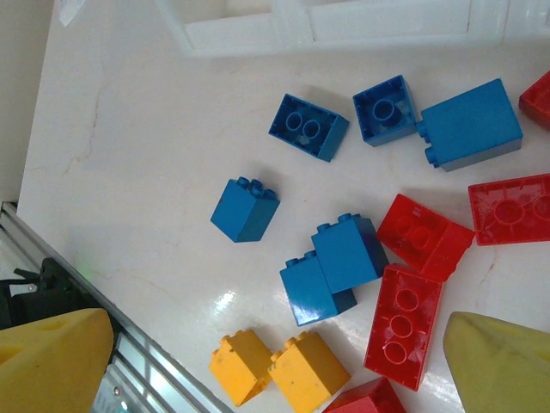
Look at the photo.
Hey, which is nearer the camera, the long red lego at pixel x=406, y=313 or the blue brick at pixel x=312, y=128?
The long red lego, I think.
Distance between the blue brick at pixel x=312, y=128 and the long red lego at pixel x=406, y=313 please
Roughly is fine.
Estimated: 13 cm.
To pick up the long red lego at pixel x=406, y=313, how wide is it across? Roughly is fine.
Close to 3 cm.
Measure the long red lego at pixel x=406, y=313 for me, longest side. Roughly is fine.
close to 6 cm
For my lab report, what is the width of the blue brick at pixel x=312, y=128? Roughly is fine.
3 cm
So how long's the blue brick at pixel x=312, y=128? Roughly is fine.
Looks like 5 cm.
